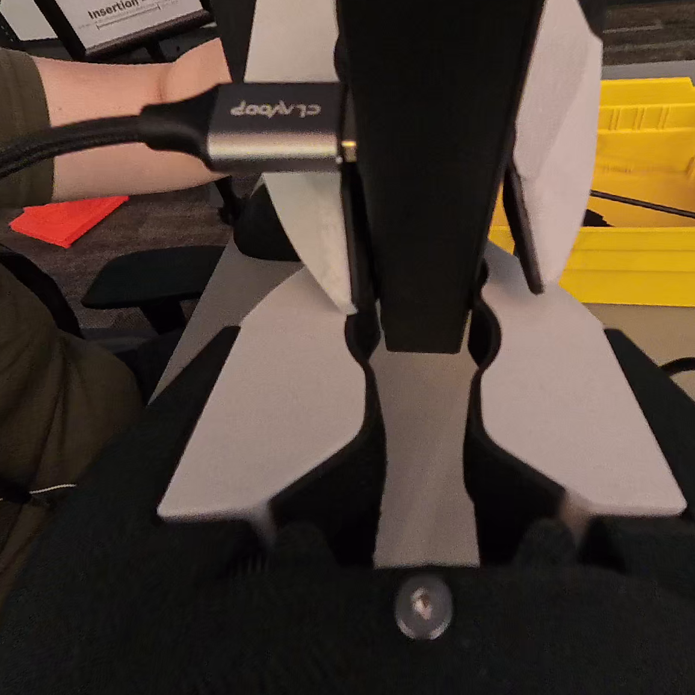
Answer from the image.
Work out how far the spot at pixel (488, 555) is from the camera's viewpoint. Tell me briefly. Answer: Somewhere near 31.5 cm.
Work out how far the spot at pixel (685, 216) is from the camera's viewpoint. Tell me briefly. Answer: Somewhere near 38.7 cm.
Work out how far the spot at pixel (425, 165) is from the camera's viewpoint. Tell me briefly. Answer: Somewhere near 6.8 cm.
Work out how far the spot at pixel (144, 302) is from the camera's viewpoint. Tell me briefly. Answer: Somewhere near 68.8 cm.
